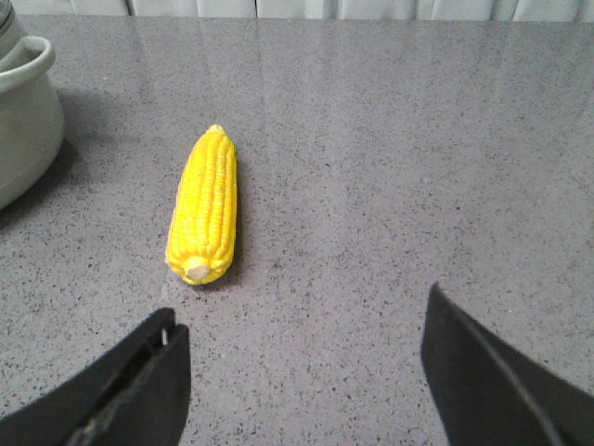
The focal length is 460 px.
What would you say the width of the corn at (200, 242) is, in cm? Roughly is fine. 5 centimeters
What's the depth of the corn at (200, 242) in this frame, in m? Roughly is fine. 0.31 meters
